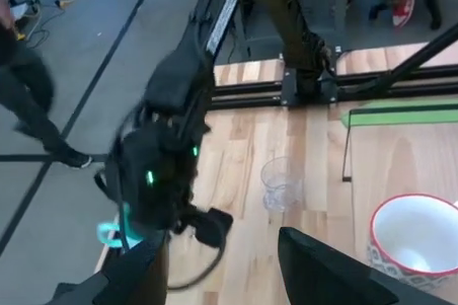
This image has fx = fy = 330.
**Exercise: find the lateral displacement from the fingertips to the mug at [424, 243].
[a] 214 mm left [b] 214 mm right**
b

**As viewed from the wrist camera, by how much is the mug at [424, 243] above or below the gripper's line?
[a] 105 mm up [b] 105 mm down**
b

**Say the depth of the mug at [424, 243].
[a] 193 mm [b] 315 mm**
b

